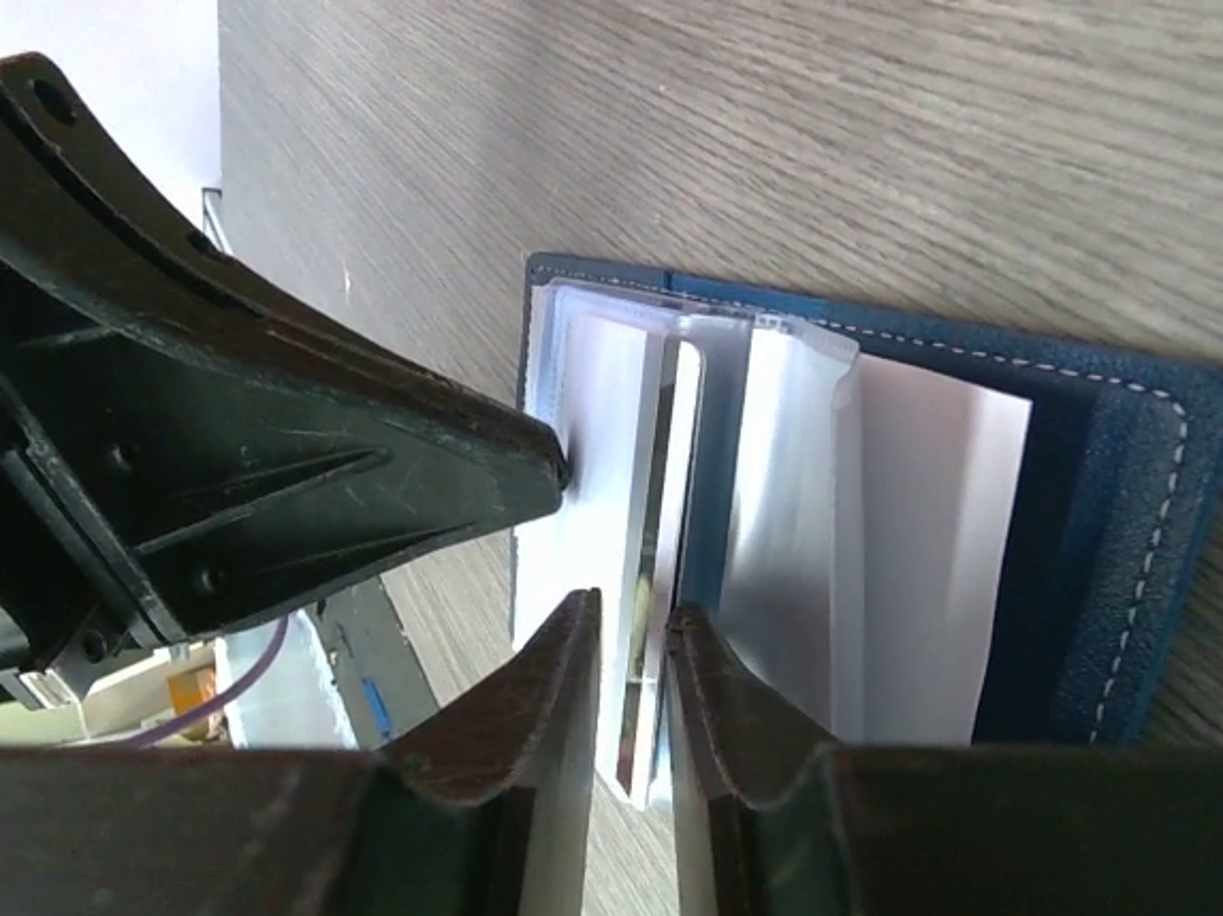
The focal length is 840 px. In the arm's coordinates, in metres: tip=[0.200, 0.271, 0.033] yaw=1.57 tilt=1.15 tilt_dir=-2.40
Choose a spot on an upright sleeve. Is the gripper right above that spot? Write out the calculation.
Upright sleeve: at (664, 458)
Going straight down, the gripper lands at: (715, 599)
Error right in the image ≈ 0.005 m, after correcting for the viewing angle (in raw pixels, the point is left of the landing spot)
Error up in the image ≈ 0.028 m
Image right, in the arm's axes = (cos(yaw), sin(yaw)) = (cos(1.57), sin(1.57)) = (0.001, 1.000)
Image up, in the arm's axes = (-sin(yaw), cos(yaw)) = (-1.000, 0.001)
Move = error right · image right + error up · image up = 0.005 · (0.001, 1.000) + 0.028 · (-1.000, 0.001) = (-0.028, 0.005) m
Goal = tip + move = (0.200, 0.271) + (-0.028, 0.005) = (0.172, 0.276) m
Length of the move = √((-0.028)² + 0.005²) = 0.028 m
Lined up (within 0.02 m)? 0.028 ≥ 0.02, so no
